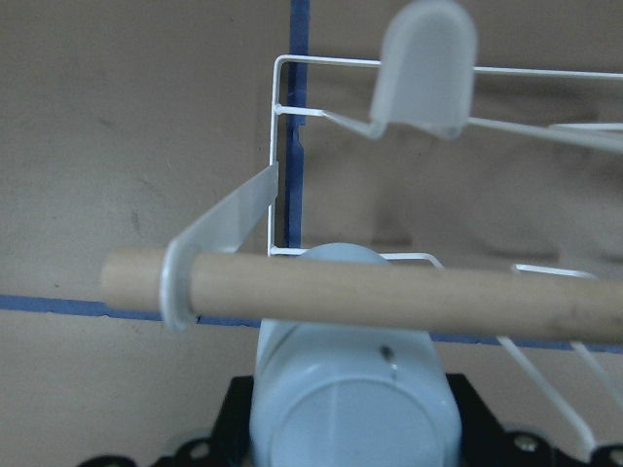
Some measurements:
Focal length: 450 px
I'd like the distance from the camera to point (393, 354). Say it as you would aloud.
Twelve centimetres.
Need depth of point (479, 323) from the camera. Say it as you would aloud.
Nine centimetres.
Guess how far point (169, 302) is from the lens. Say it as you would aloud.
Nine centimetres.
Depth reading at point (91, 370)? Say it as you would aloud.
Thirty centimetres.
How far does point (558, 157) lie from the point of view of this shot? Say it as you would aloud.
Twenty-five centimetres.
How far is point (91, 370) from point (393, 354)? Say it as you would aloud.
Twenty-five centimetres.
